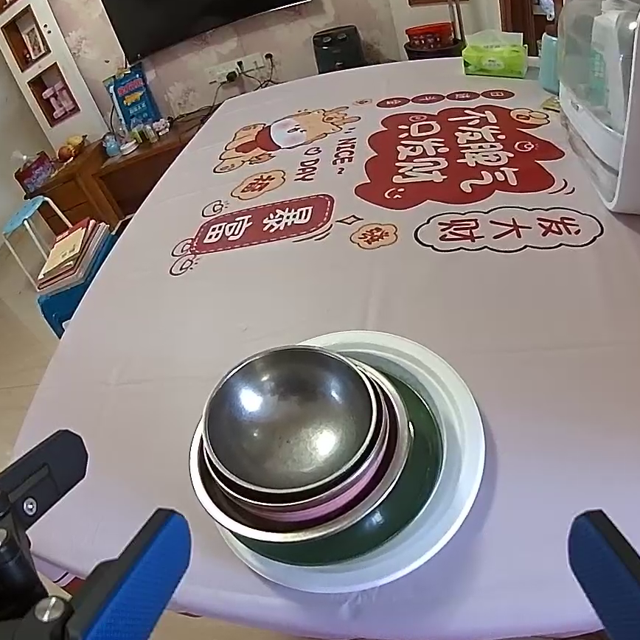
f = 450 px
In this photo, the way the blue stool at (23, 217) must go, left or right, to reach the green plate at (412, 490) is right.
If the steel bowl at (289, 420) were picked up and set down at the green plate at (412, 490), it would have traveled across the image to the right.
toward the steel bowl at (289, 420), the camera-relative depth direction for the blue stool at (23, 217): closer
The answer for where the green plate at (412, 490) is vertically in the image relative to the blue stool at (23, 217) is down.
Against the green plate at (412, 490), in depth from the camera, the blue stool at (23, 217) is farther.
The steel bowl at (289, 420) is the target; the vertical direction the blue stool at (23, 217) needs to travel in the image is down.
